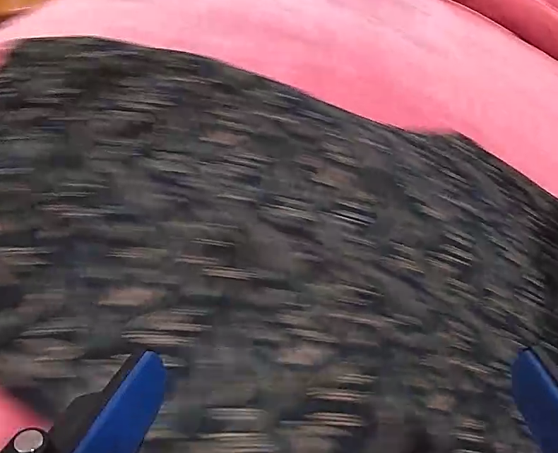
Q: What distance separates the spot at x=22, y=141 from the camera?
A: Maybe 173 mm.
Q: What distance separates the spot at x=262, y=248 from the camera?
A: Maybe 167 mm.
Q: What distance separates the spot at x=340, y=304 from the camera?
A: Maybe 159 mm.
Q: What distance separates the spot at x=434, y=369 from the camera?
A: Maybe 148 mm.
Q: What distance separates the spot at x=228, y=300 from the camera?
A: Maybe 149 mm.
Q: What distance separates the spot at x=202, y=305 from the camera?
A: Maybe 145 mm.
